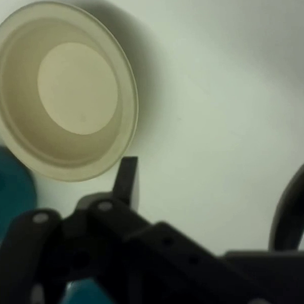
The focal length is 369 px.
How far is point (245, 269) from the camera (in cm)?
9.0
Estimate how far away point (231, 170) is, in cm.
32.2
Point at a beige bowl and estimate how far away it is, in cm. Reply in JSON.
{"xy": [77, 87], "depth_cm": 35.4}
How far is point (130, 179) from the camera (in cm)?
13.5
